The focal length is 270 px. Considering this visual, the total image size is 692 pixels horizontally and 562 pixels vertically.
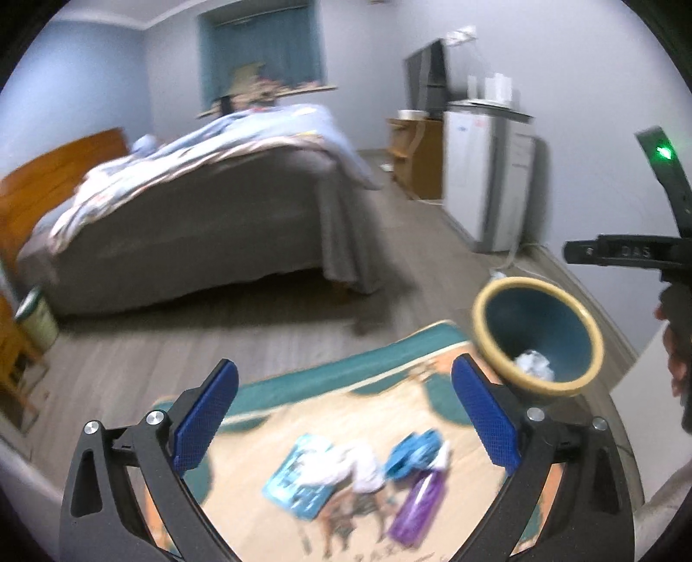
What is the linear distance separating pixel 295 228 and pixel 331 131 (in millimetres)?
307

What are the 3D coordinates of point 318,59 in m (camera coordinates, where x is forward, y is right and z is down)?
(2.147, -0.313, -2.519)

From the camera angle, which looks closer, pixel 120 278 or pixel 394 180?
pixel 120 278

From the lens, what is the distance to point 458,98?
1030mm

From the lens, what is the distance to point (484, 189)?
85.5 centimetres

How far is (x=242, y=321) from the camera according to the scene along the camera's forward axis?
0.799 m

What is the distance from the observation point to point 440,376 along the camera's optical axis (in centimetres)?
33.3

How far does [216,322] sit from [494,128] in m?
1.159

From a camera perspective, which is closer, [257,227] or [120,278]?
[257,227]

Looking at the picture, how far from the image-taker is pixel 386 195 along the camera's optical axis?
5.321ft

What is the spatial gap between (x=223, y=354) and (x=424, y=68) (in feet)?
5.452

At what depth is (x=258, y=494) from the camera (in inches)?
8.96

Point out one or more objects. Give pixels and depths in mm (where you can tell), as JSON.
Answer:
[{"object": "blue packet", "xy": [293, 474], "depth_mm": 245}, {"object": "patterned rug", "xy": [337, 415], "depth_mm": 310}, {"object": "blue wad", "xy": [415, 449], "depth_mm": 239}, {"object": "purple wrapper", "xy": [418, 510]}, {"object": "crumpled white tissue", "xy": [359, 467], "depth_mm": 242}]

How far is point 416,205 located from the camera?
1.452 meters

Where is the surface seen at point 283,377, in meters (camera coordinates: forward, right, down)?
(0.357, -0.089, 0.130)

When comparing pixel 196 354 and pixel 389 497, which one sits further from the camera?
pixel 196 354

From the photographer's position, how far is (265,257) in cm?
70.5

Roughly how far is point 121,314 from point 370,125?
2.947 metres
